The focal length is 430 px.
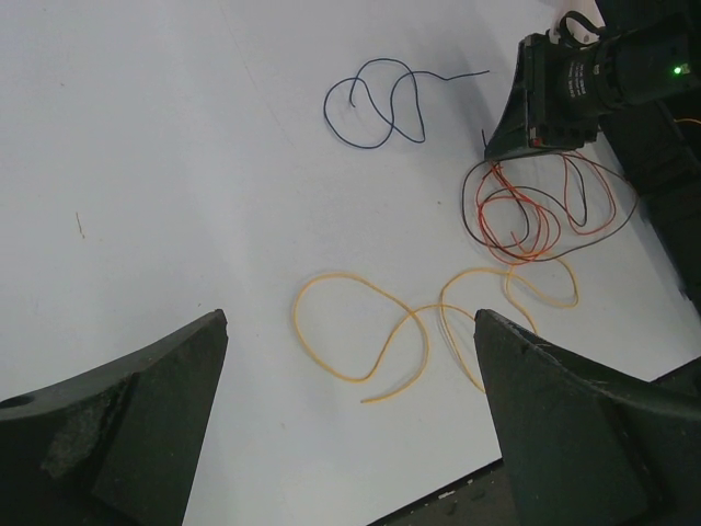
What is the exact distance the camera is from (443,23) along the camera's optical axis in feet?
1.725

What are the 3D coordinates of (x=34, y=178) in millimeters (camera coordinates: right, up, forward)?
(-277, 76, 367)

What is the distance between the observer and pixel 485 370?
136mm

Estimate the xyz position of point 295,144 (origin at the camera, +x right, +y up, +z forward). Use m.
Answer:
(-0.060, 0.123, 0.431)

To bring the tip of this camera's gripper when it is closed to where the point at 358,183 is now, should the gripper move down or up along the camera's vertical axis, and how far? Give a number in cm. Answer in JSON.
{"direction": "up", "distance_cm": 10.1}

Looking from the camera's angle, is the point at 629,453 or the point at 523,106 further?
the point at 523,106

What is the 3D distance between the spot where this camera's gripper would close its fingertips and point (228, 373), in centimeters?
24.0

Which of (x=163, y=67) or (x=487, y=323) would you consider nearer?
(x=487, y=323)

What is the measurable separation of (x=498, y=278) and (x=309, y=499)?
0.270 metres

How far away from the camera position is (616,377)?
0.087m

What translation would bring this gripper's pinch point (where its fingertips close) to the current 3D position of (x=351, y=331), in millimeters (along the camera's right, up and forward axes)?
(-1, -41, 238)

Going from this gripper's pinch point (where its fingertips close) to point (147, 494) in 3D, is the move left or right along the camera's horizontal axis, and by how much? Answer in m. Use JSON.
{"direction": "left", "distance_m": 0.043}

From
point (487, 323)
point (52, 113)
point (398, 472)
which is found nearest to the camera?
point (487, 323)

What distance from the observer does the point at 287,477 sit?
1.119 feet

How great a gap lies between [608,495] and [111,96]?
0.475 metres

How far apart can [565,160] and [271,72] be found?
35.1cm

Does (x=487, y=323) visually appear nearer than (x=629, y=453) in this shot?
No

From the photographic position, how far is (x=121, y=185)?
0.381 metres

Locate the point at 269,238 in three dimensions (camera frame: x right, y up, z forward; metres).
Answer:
(-0.078, 0.026, 0.396)

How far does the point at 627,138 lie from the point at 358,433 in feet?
1.492

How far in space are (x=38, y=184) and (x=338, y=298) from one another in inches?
10.98

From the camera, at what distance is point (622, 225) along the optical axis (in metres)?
0.492

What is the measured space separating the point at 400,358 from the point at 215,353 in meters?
0.273

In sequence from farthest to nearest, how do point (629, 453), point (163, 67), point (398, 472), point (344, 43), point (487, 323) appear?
point (344, 43)
point (163, 67)
point (398, 472)
point (487, 323)
point (629, 453)

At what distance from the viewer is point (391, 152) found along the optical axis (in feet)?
1.487

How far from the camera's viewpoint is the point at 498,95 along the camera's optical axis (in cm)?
51.0

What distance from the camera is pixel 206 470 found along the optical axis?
1.083ft
